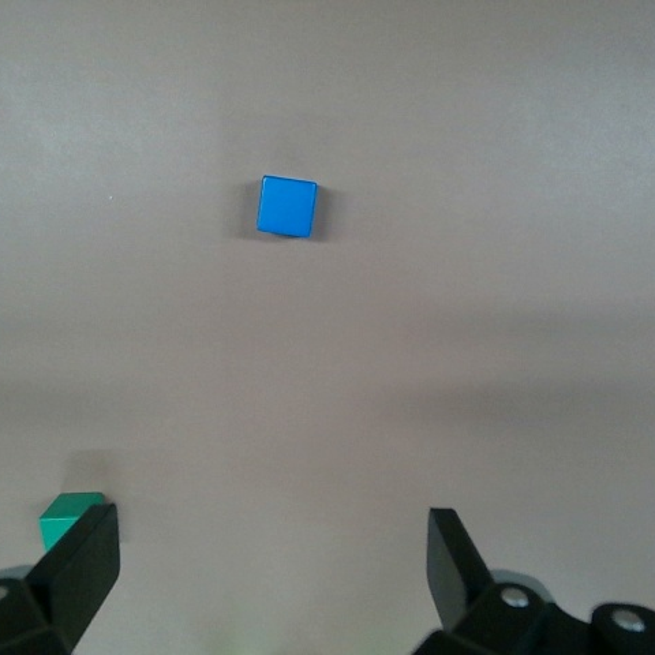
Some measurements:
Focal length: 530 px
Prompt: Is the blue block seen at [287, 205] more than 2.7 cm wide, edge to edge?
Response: Yes

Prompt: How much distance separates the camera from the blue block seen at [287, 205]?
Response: Approx. 47.8 cm

